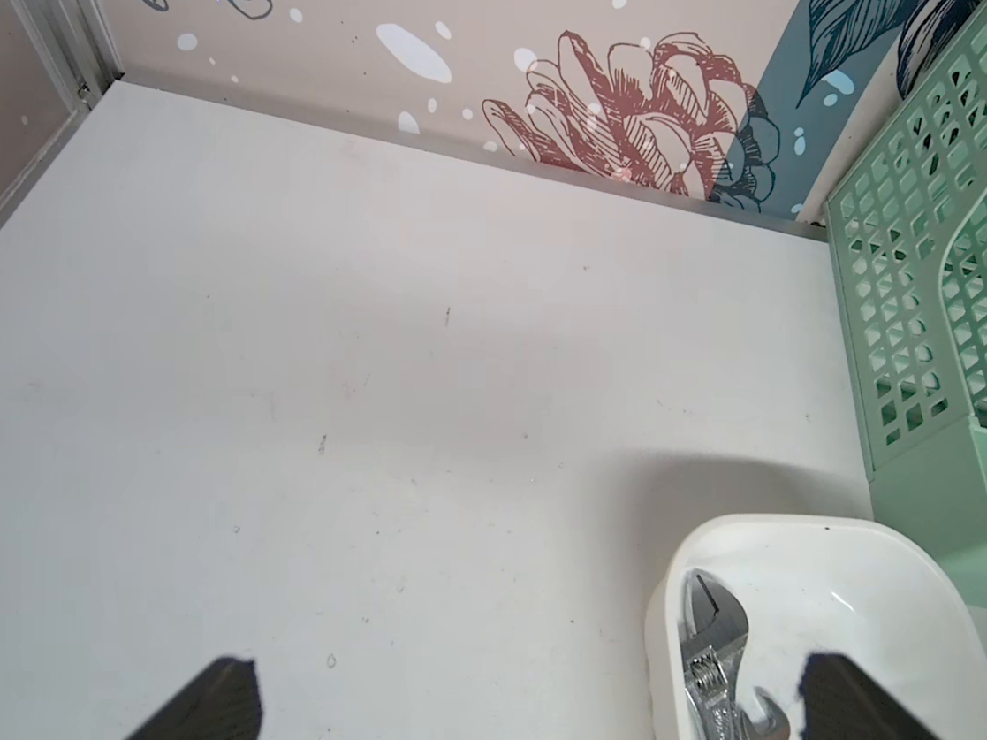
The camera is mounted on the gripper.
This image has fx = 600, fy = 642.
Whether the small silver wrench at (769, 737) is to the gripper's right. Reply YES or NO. YES
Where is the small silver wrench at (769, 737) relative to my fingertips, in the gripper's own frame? right 12.5 centimeters, down 23.0 centimeters, forward 13.0 centimeters
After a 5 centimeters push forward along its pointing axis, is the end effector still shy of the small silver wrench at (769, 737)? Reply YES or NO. YES
